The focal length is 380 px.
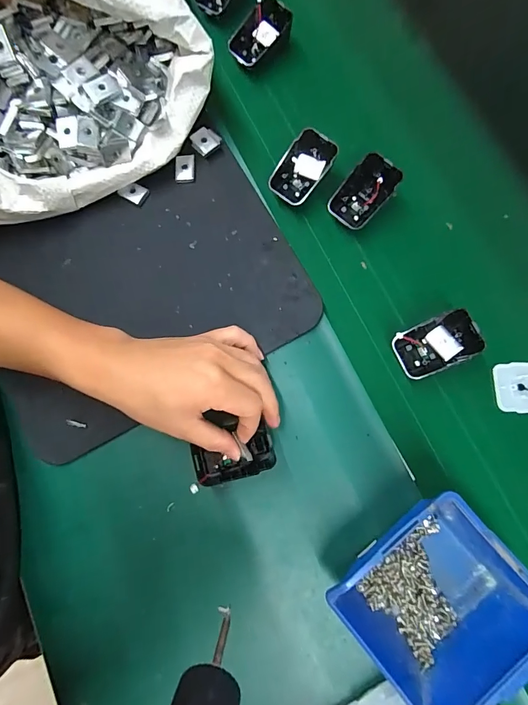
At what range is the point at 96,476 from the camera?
35.2cm

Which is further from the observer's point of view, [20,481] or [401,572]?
[20,481]

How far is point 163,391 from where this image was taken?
0.27 meters

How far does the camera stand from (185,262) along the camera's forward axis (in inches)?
15.10

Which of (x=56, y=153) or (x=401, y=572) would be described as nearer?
(x=401, y=572)

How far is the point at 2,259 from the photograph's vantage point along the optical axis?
379mm

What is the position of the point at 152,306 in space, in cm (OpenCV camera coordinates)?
(-10.9, -4.6, 37.5)

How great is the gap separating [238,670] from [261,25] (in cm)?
63.3

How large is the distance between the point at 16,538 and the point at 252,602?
0.22 m

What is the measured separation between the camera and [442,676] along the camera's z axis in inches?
11.36

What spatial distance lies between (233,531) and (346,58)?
0.53 m

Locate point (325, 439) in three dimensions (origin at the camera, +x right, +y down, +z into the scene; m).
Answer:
(0.055, 0.078, 0.348)

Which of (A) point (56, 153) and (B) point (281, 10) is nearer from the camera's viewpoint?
(A) point (56, 153)

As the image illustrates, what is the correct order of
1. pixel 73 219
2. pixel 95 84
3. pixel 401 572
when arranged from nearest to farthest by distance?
pixel 401 572, pixel 95 84, pixel 73 219

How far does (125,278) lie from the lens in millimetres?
381

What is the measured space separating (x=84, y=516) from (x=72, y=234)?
273 mm

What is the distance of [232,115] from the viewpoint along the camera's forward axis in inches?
16.83

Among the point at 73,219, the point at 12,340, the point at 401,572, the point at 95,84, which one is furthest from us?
the point at 73,219

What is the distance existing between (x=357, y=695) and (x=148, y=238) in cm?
44.0

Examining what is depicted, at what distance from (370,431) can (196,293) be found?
0.21 metres

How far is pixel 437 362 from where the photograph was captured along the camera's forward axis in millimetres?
357

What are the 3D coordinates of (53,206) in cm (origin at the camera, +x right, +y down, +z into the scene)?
(-20.5, -14.2, 37.0)

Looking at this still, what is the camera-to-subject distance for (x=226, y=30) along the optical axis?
433mm
